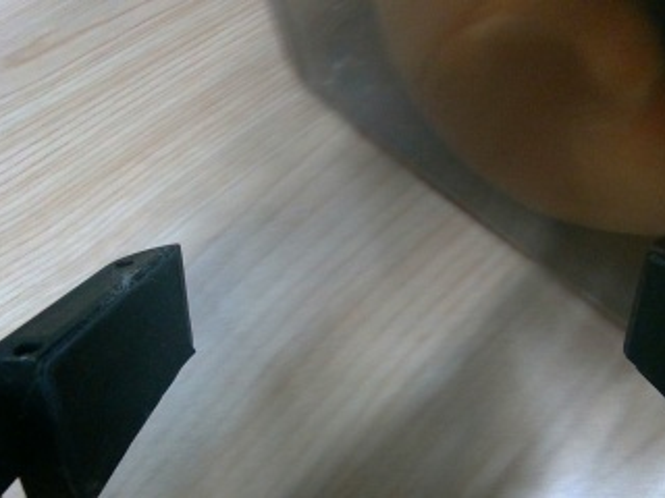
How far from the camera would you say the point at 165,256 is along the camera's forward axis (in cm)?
8.4

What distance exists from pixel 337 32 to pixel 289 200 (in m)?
0.07

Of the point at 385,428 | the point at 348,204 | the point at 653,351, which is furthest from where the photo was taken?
the point at 348,204

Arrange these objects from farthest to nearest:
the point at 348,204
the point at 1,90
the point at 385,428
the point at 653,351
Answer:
the point at 1,90 > the point at 348,204 > the point at 385,428 > the point at 653,351

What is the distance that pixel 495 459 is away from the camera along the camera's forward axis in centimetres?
11.7

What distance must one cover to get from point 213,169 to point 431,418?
0.10 meters

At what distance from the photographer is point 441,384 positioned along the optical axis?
12.4 cm

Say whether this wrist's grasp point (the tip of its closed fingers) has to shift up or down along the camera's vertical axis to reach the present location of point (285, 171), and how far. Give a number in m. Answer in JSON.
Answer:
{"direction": "up", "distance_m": 0.033}

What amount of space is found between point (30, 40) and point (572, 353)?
213 millimetres

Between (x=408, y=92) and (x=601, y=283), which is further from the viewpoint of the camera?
(x=408, y=92)

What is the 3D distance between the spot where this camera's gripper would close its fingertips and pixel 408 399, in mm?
36

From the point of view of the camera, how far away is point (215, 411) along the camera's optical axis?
12.4cm

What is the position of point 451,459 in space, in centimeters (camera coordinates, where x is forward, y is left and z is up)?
(11.7, -3.2, -5.6)

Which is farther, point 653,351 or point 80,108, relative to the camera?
point 80,108

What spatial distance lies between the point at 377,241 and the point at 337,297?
2.1 cm

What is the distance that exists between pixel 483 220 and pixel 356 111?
0.06 metres

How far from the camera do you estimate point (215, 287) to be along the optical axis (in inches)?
5.37

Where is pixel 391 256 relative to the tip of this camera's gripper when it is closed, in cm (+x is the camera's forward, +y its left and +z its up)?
(2.5, 0.0, 0.5)

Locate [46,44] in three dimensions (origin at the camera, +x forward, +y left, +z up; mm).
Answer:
(171, 104, 75)

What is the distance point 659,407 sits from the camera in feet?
0.39

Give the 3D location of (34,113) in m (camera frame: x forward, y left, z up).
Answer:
(0.161, 0.101, 0.047)

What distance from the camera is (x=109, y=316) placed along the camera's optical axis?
69 mm

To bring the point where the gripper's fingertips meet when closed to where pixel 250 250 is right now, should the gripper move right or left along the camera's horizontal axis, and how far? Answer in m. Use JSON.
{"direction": "left", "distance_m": 0.043}

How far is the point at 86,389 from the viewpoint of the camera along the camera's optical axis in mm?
64

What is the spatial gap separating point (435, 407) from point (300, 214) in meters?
0.07

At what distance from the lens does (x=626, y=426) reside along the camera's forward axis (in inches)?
4.62

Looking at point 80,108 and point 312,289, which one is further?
point 80,108
